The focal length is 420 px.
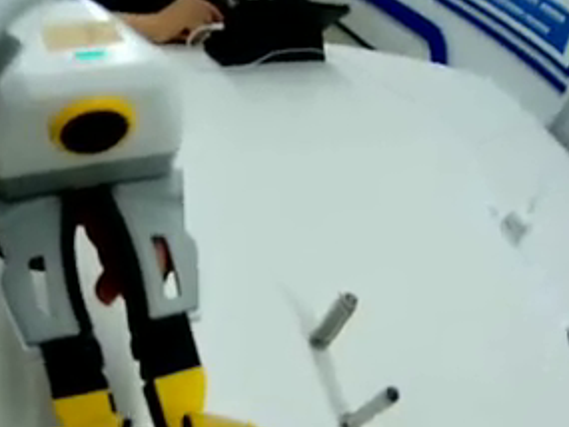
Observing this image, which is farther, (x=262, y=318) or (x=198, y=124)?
(x=198, y=124)

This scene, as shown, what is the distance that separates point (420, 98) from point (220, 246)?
56.0 cm

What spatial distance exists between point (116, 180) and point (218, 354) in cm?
16.8

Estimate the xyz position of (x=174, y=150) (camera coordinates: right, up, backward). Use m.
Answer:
(-0.043, 0.025, -0.161)

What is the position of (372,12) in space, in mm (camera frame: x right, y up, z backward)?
(812, 1597, -3134)

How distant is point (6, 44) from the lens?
10.6cm

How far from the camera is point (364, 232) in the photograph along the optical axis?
424 millimetres

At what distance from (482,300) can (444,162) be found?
24.6 cm

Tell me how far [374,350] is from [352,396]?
48 mm

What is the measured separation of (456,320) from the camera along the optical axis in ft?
1.24

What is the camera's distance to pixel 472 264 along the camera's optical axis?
1.459 ft

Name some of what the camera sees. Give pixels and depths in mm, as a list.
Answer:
- pins (368, 414): 248 mm

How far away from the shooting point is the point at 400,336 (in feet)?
1.13

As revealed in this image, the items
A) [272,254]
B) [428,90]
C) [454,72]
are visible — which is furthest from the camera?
[454,72]

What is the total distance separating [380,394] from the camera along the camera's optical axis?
24.1 centimetres

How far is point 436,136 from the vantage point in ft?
2.13

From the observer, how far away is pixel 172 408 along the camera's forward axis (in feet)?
0.46

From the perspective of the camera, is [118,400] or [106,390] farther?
[118,400]
